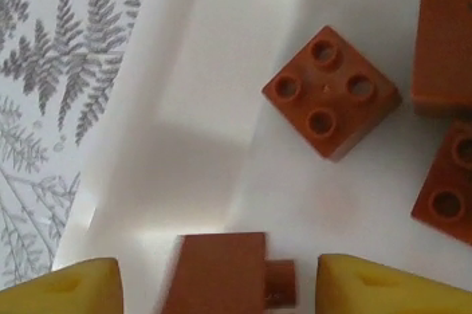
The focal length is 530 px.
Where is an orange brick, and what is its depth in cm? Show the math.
Location: (330, 90)
Edge pixels: (294, 56), (368, 130)
Size in the image = sqrt((368 - 294)^2 + (130 - 56)^2) = 105 px
True size ≈ 3.3 cm
Distance = focal length * true size / size in the image = 530 * 3.3 / 105 = 16.7 cm
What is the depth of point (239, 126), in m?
0.190
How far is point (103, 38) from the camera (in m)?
0.236
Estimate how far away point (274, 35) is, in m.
0.197
